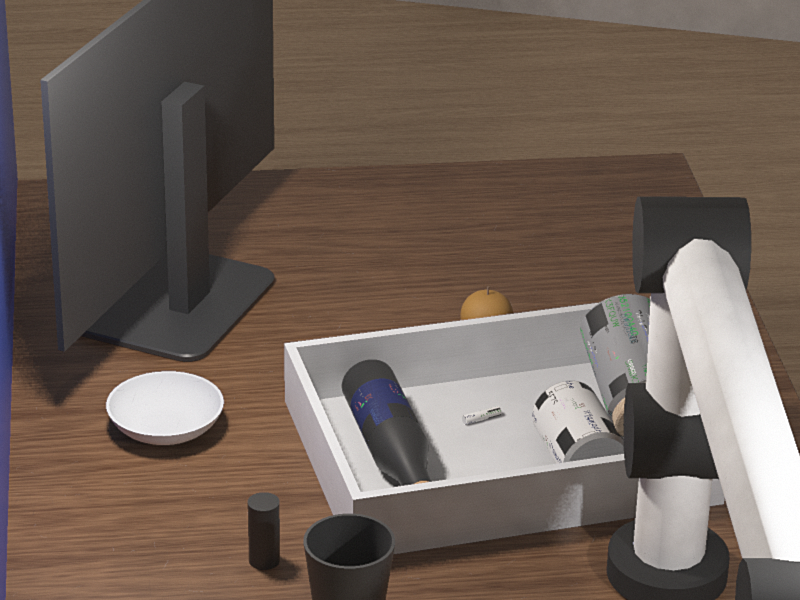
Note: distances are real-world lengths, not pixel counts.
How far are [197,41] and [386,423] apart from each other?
1.689ft

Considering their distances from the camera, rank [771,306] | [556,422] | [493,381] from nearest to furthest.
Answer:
1. [556,422]
2. [493,381]
3. [771,306]

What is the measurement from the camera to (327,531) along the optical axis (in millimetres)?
2332

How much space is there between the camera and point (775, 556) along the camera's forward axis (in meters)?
1.985

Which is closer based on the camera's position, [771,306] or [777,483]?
[777,483]

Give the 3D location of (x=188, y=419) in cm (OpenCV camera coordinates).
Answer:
(-23.0, 13.0, 266.0)

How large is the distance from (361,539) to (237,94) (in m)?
0.745

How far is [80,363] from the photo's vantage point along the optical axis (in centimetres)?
276.1

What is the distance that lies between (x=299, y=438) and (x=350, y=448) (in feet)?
0.196

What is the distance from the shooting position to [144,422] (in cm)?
265.3

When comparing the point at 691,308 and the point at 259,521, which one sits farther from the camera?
the point at 259,521

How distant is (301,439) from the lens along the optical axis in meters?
2.636

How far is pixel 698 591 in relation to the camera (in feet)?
7.811

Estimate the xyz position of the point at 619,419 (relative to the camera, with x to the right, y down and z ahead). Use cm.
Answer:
(22.6, 12.3, 251.3)

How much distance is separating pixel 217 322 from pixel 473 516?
49.4 cm

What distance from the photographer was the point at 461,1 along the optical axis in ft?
17.164

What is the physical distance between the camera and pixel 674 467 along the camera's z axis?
2319 millimetres
